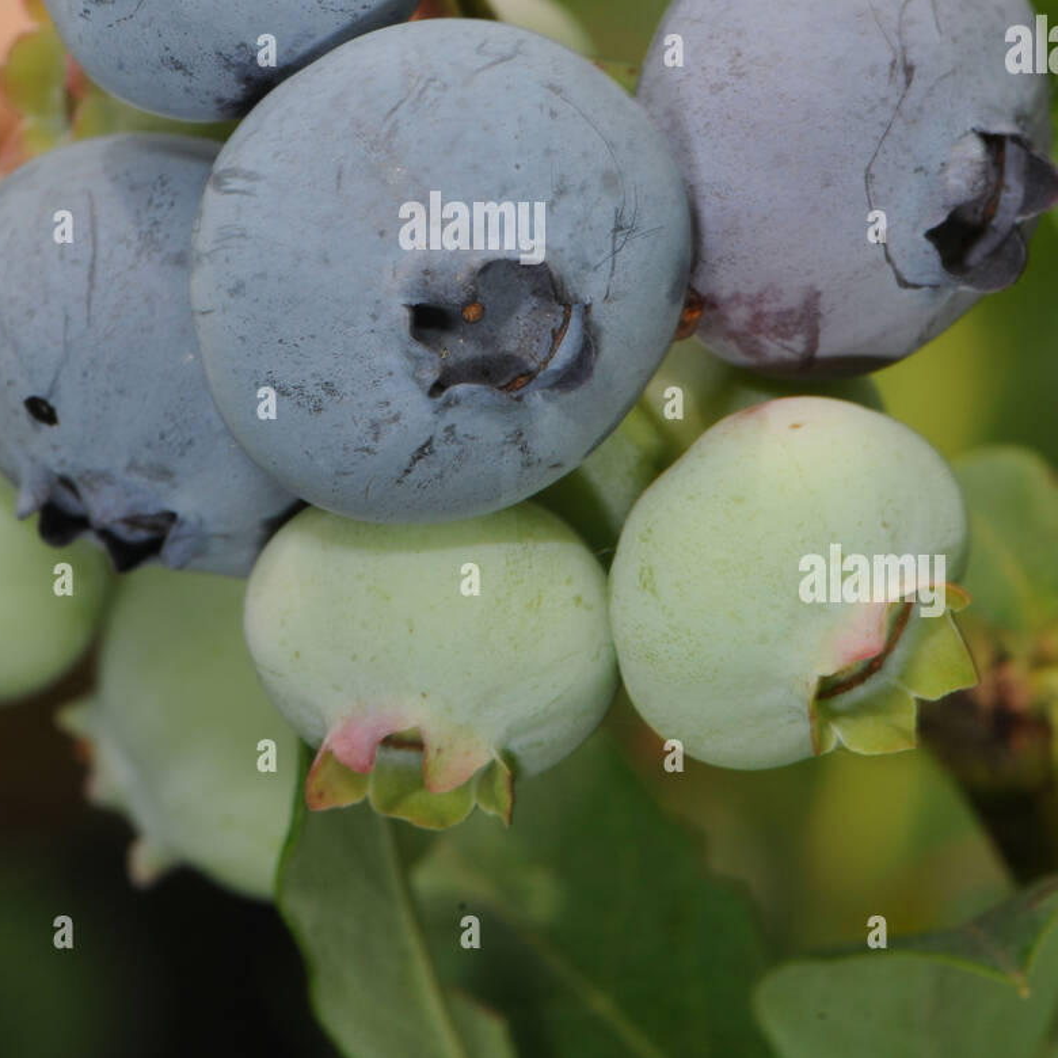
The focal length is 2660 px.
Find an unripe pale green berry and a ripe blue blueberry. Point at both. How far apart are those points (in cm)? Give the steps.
Unripe pale green berry: at (430, 654), depth ≈ 8.6 cm
Ripe blue blueberry: at (438, 270), depth ≈ 7.8 cm
Difference across the image ≈ 1.2 cm
Depth difference = 8.6 - 7.8 = 0.8 cm
Straight-line distance = √(difference across the image² + depth difference²) = √(1.2² + 0.8²) = 1.4 cm
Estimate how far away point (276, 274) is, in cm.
8.0
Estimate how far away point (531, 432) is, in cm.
8.1
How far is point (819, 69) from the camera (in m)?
0.084
